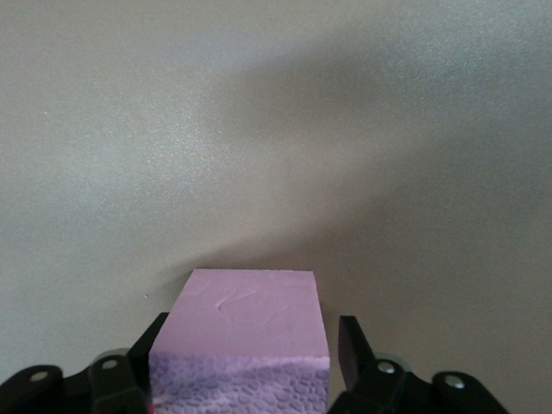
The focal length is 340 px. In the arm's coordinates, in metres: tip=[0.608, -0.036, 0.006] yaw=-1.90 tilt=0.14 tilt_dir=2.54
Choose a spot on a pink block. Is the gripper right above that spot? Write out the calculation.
Pink block: pixel (245, 315)
Spot straight below the gripper: (259, 323)
Error right in the picture ≈ -0.001 m
Error up in the picture ≈ 0.028 m
Picture right, in the arm's axes = (cos(yaw), sin(yaw)) = (cos(-1.90), sin(-1.90)) = (-0.323, -0.946)
Picture up, in the arm's axes = (-sin(yaw), cos(yaw)) = (0.946, -0.323)
Move = error right * picture right + error up * picture up = -0.001 * (-0.323, -0.946) + 0.028 * (0.946, -0.323) = (0.027, -0.008) m
Target = tip + move = (0.608, -0.036) + (0.027, -0.008) = (0.635, -0.044) m
Distance to move = sqrt(0.027^2 + (-0.008)^2) = 0.028 m
Lined up (within 0.02 m)? 0.028 >= 0.02, so no
